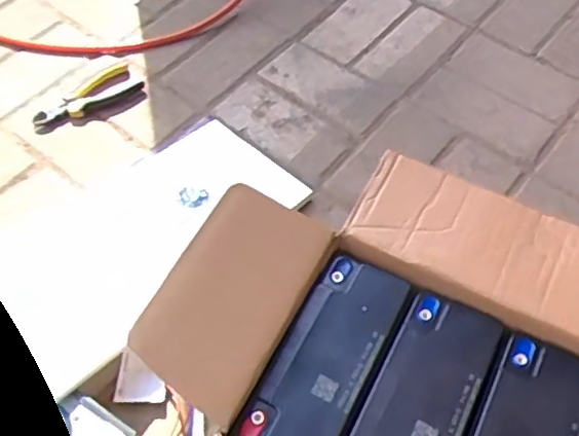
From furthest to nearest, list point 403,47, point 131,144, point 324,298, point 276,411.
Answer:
1. point 403,47
2. point 131,144
3. point 324,298
4. point 276,411

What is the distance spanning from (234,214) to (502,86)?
56.9 cm

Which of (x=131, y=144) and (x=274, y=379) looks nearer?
(x=274, y=379)

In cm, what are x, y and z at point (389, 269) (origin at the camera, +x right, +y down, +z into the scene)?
(8.4, 4.3, 51.5)

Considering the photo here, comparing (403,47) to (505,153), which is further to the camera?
(403,47)

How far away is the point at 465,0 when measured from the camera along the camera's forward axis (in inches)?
38.54

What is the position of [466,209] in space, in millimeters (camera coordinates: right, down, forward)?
(149, -7, 517)

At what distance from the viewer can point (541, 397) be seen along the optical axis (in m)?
0.46

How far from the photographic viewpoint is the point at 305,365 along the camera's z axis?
0.47m

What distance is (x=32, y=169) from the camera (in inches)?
31.05

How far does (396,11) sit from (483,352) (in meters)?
0.66

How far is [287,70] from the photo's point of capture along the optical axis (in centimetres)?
89.2

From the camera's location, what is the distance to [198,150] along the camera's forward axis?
79.3cm

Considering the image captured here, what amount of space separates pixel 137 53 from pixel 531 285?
0.65 metres

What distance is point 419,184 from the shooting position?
533 millimetres

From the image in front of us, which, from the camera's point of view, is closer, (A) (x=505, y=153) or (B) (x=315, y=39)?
(A) (x=505, y=153)

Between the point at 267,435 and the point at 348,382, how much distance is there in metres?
0.07

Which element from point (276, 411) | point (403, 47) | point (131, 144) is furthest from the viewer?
point (403, 47)

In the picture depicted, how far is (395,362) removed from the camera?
0.47 m

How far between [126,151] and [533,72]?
1.941ft

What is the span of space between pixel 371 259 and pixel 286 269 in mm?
84

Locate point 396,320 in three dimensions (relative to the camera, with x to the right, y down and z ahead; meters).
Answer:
(0.086, 0.082, 0.493)

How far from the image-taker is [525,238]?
50.5 centimetres
